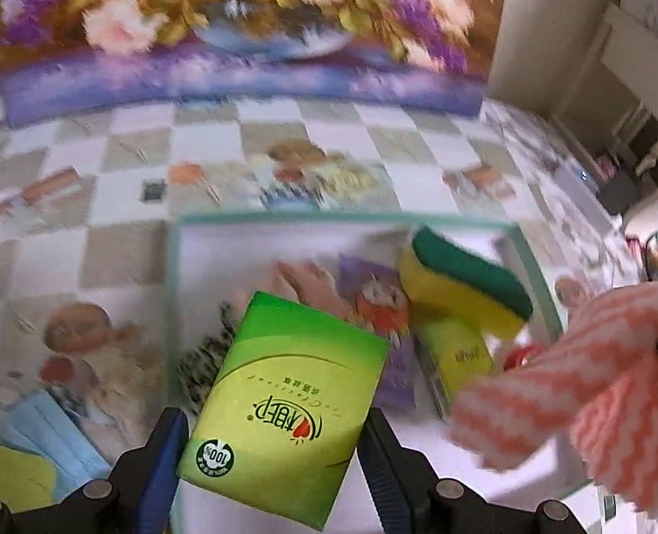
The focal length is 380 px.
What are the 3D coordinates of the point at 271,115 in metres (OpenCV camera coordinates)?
(-0.056, -0.163, 0.382)

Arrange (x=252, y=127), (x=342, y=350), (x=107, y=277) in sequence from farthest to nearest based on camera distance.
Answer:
(x=252, y=127), (x=107, y=277), (x=342, y=350)

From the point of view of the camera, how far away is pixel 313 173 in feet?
1.12

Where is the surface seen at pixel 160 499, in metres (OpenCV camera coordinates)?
(-0.040, 0.057, 0.074)

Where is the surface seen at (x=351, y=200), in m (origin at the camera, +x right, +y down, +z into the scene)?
(0.021, -0.059, 0.333)

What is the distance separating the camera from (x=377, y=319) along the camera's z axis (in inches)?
9.67

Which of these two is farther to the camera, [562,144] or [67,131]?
[562,144]

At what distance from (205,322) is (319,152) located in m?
0.21

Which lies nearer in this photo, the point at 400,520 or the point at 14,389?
the point at 400,520

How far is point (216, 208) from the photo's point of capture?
0.974 ft

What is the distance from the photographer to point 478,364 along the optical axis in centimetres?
23.9

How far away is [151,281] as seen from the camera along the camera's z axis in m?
0.25

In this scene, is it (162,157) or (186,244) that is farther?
(162,157)

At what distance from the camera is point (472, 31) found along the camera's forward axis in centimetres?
39.6

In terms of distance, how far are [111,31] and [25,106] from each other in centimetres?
13.5

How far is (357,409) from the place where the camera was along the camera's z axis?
0.352ft

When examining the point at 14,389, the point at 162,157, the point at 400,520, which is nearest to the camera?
the point at 400,520

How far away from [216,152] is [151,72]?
0.449ft

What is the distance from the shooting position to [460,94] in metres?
0.45

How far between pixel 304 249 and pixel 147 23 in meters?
0.30

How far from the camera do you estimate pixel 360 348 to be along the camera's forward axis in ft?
0.38

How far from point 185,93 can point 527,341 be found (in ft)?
1.37

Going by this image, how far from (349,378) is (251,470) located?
0.130 ft
